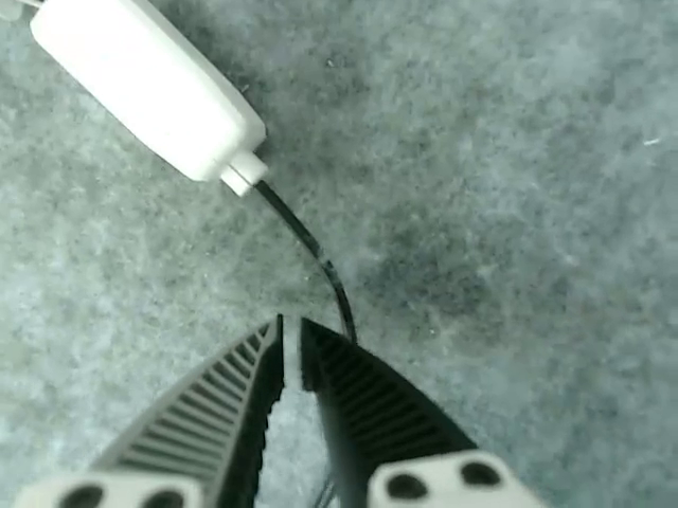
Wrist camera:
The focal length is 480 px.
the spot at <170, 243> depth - 5.6 in
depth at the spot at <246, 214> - 5.3 in
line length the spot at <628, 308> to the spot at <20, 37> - 7.2 in
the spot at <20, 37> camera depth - 5.4 in
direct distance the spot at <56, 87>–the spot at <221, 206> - 2.3 in
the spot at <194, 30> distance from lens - 5.1 in
